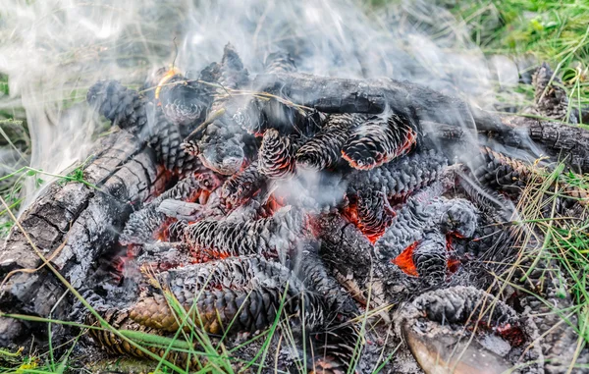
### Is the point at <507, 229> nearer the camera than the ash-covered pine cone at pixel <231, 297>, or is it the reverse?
ash-covered pine cone at pixel <231, 297>

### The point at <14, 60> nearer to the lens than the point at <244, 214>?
no

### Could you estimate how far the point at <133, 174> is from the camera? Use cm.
47.3

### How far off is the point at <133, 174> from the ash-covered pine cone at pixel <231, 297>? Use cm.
17.4

